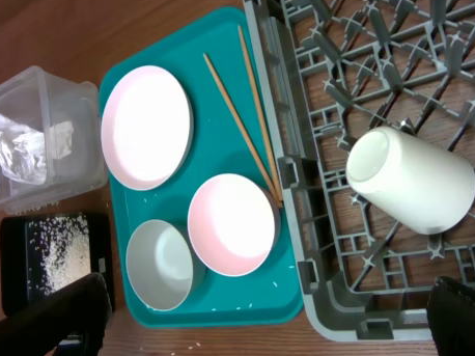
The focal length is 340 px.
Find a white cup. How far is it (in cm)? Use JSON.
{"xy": [410, 182], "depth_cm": 25.0}
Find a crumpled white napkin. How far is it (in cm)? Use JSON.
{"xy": [5, 145], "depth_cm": 58.9}
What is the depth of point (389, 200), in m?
0.262
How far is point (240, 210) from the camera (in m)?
0.428
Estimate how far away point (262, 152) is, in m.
0.429
